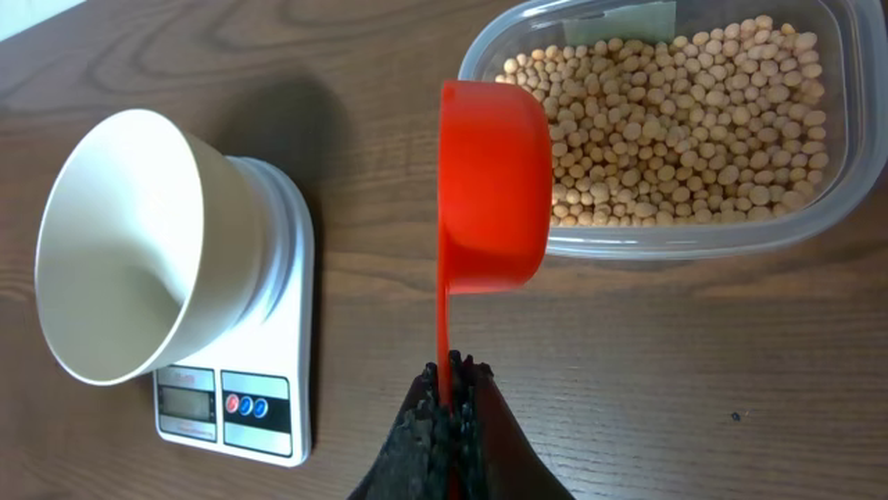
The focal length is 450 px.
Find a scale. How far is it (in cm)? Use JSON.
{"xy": [232, 390], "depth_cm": 32.6}
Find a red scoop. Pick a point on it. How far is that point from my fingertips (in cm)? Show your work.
Where the fingertips would meet: at (438, 413), depth ~ 9.5 cm
Red scoop: at (494, 153), depth ~ 10.2 cm
Ahead = object depth - fingertip depth = 10.2 - 9.5 = 0.7 cm
Right of the fingertips ~ 1.3 cm
Down from the fingertips ~ -5.6 cm
Distance = sqrt(ahead**2 + right**2 + down**2) = sqrt(0.7**2 + 1.3**2 + (-5.6)**2) = 5.8 cm
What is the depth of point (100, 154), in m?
0.303
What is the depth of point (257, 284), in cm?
29.7
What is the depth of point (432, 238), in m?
0.296
